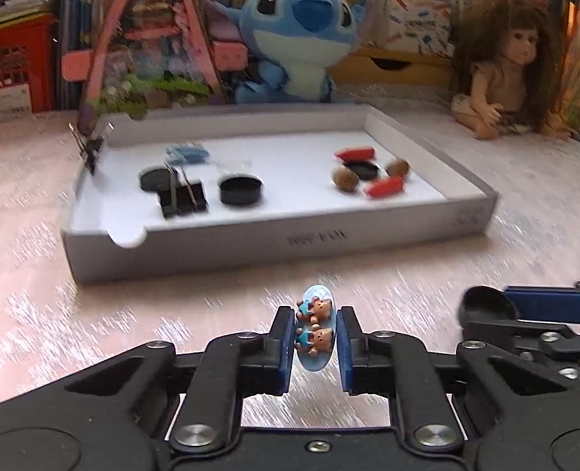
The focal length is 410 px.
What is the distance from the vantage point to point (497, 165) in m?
0.428

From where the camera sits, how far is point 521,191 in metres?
0.373

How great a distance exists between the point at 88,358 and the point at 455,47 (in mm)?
676

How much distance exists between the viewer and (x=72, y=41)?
447 millimetres

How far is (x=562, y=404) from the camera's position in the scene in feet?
0.193

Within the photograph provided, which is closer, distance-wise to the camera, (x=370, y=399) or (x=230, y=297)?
(x=370, y=399)

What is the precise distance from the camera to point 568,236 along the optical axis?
30.4 centimetres

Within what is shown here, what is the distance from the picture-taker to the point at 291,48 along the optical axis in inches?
17.29

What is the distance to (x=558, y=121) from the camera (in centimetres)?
53.7

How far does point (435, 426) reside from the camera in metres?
0.061

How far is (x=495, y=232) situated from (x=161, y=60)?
15.22 inches

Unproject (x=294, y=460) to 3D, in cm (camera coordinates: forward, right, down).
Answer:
(5.6, 0.0, 3.5)

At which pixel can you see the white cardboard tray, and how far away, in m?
[277, 240], 0.238 m

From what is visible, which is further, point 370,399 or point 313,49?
point 313,49

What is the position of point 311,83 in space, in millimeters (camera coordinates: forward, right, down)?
(466, 24, -182)

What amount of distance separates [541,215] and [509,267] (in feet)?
0.372

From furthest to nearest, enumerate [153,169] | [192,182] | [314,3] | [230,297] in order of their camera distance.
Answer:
1. [314,3]
2. [153,169]
3. [192,182]
4. [230,297]

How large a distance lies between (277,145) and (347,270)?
7.94 inches
